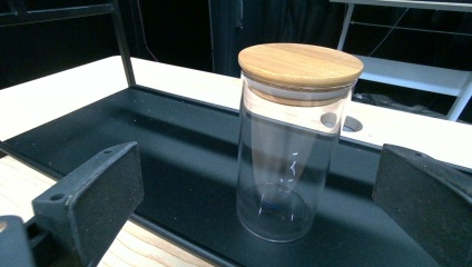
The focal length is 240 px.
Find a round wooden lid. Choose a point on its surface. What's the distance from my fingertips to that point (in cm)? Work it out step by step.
Where the fingertips would meet: at (254, 147), depth ≈ 11.2 cm
Round wooden lid: at (292, 65), depth ≈ 12.4 cm
Forward = object depth − fingertip depth = 12.4 − 11.2 = 1.2 cm
Right of the fingertips ≈ 2.0 cm
Down from the fingertips ≈ -4.2 cm
Total distance = √(forward² + right² + down²) = √(1.2² + 2.0² + (-4.2)²) = 4.8 cm
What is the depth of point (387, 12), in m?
1.573
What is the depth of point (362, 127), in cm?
35.2
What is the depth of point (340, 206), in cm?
21.0
